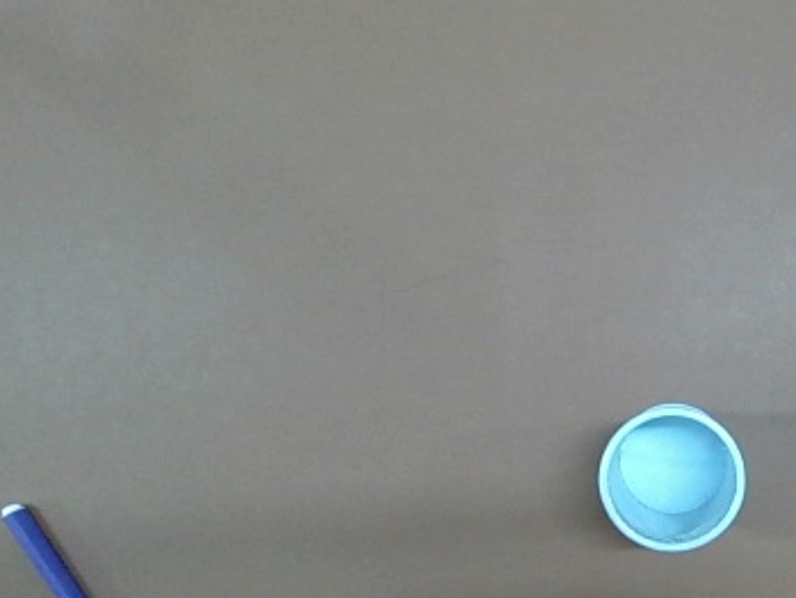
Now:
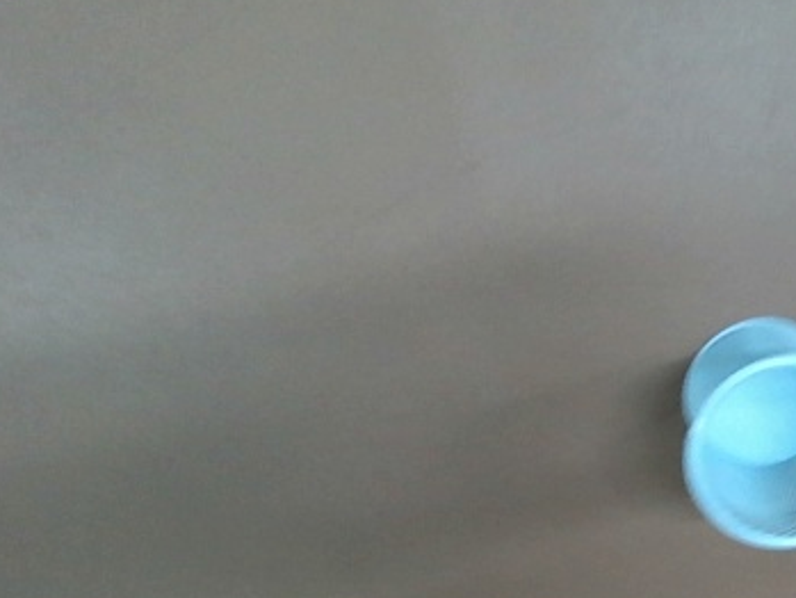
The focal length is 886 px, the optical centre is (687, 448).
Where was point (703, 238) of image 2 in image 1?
[649, 338]
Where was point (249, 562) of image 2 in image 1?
[267, 517]
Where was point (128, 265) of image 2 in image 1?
[248, 284]
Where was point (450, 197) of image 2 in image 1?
[480, 278]
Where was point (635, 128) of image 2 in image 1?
[615, 256]
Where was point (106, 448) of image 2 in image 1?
[190, 410]
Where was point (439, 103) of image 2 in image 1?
[486, 216]
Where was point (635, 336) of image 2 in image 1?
[589, 399]
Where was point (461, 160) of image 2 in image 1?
[493, 256]
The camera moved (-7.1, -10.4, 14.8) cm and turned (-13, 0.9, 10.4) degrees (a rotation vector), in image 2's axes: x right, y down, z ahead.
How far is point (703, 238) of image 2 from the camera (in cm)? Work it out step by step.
Same point in image 1: (649, 338)
Lens distortion: small
Without the rotation = (649, 338) rotated by (13, -0.9, -10.4) degrees = (593, 136)
Parallax in x = 593 - 703 = -110 px
Pixels from centre = 593 - 687 = -94 px
Depth = (focal length × move right - pixels from centre × move ahead) / parallax = (886 × (-7.1) - (-94) × 14.8) / (-110) = (-6290.6 - (-1391.2)) / (-110) = -4899.4 / (-110) = 44.5 cm
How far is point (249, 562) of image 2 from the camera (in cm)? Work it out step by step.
Same point in image 1: (267, 517)
Lens distortion: small
Without the rotation = (267, 517) rotated by (13, -0.9, -10.4) degrees = (252, 393)
Parallax in y = 393 - 562 = -169 px
Pixels from centre = 393 - 448 = -55 px
Depth = (focal length × move down - pixels from centre × move ahead) / parallax = (886 × (-10.4) - (-55) × 14.8) / (-169) = (-9214.4 - (-814)) / (-169) = -8400.4 / (-169) = 49.7 cm
